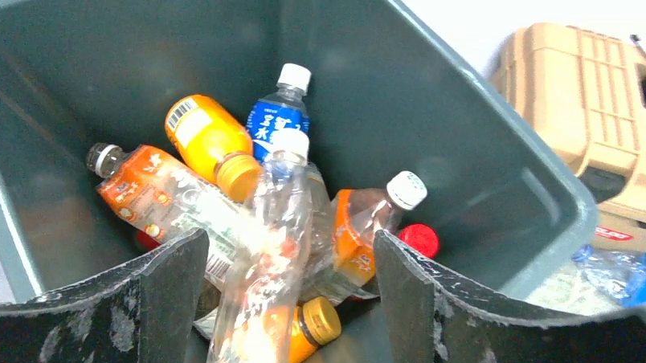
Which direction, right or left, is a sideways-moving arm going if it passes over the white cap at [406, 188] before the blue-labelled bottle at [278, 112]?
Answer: left
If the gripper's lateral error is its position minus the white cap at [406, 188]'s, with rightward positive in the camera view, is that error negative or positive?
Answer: negative
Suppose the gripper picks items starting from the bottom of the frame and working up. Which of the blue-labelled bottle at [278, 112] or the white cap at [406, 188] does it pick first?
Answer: the white cap
